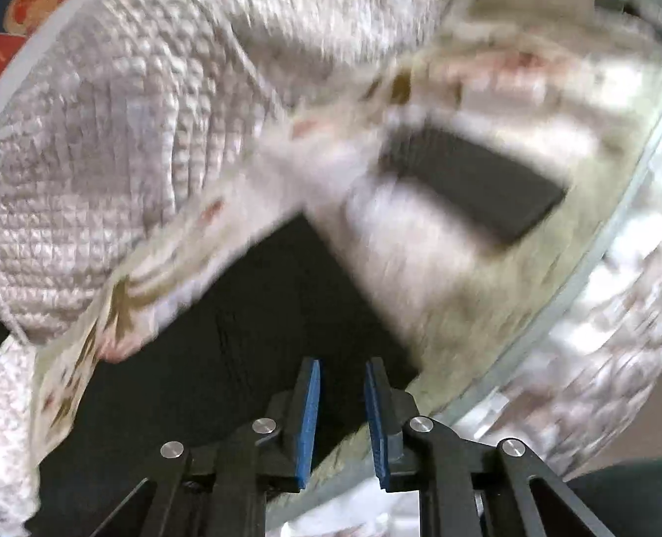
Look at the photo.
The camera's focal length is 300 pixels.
1. Kindly provide the distance between the spot at pixel (403, 146) and the spot at pixel (591, 379). Answer in centimeters.
about 25 centimeters
2. Straight-line distance, the spot at pixel (327, 356) to the spot at pixel (346, 529)? Answer in centimeters.
about 11 centimeters
3. Measure the spot at pixel (135, 439) to the spot at pixel (542, 175), straight line. Answer in centimeters.
about 42 centimeters
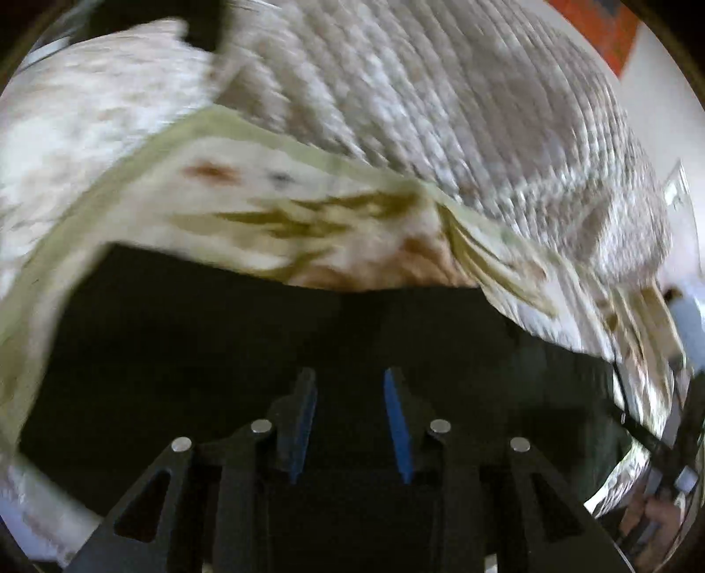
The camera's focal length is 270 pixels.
4. Kindly provide the distance between the spot at pixel (337, 320) and the spot at pixel (486, 223). Answer in centimeters.
about 38 centimeters
5. Straight-line distance, the spot at pixel (280, 459) to the spot at pixel (302, 531)? Answer in centimeters.
about 8 centimeters
6. Measure the spot at pixel (130, 235) to the spot at pixel (261, 191), straight line. Answer in centimeters.
about 14 centimeters
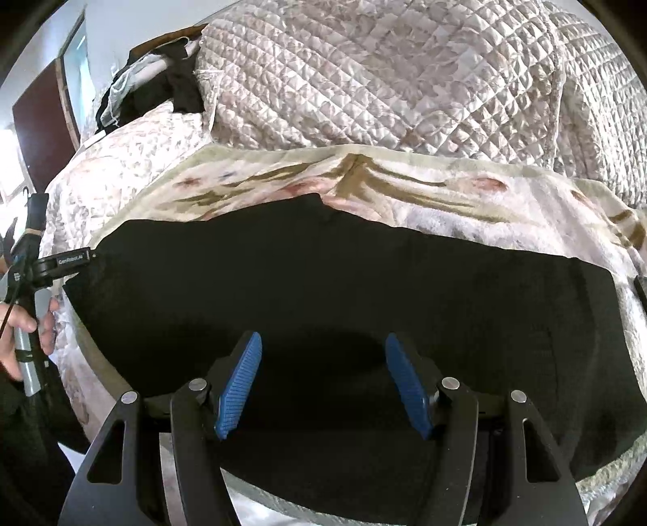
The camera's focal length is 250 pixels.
7. Kindly provide the distance between the spot at pixel (231, 188) and the spot at pixel (136, 373). Answer in centimeters.
about 31 centimeters
8. Straight-line distance, the spot at pixel (423, 418) to the spot at pixel (111, 223)? Answer in centimeters.
about 50 centimeters
9. Measure the spot at pixel (169, 360) to the spot at pixel (415, 349), straight line. Answer in centimeters.
about 16 centimeters
